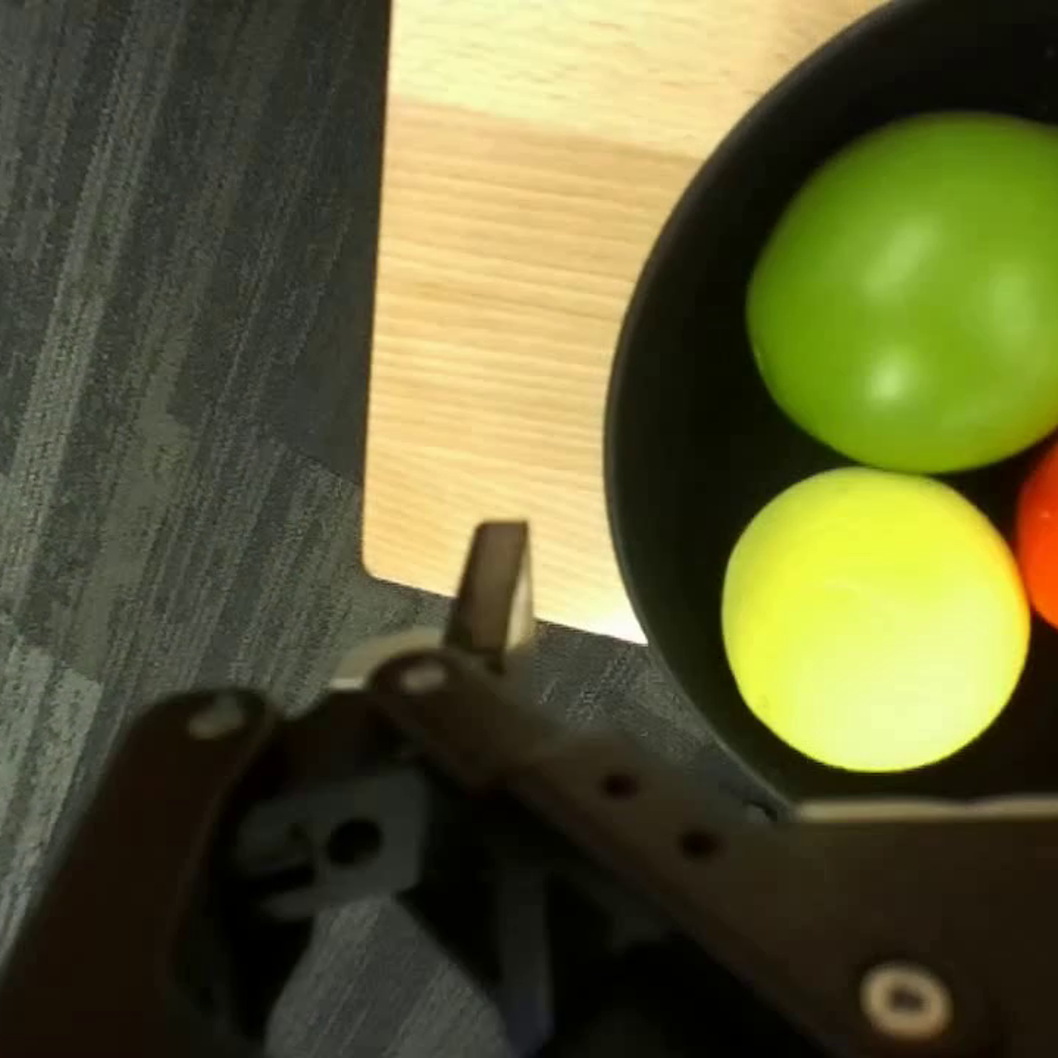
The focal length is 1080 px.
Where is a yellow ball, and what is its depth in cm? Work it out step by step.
Pixel: (877, 619)
Edge pixels: (723, 597), (1026, 646)
Span in the image = √((1026 - 723)² + (646 - 597)²) = 307 px
Physical span ≈ 5.6 cm
Distance from the camera = focal length × physical span / span in the image = 1080 × 5.6 / 307 = 19.7 cm
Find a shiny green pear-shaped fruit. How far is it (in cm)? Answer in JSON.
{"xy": [995, 240], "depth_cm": 17.2}
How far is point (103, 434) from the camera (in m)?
1.219
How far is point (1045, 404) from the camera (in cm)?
18.5
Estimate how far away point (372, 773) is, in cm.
10.2
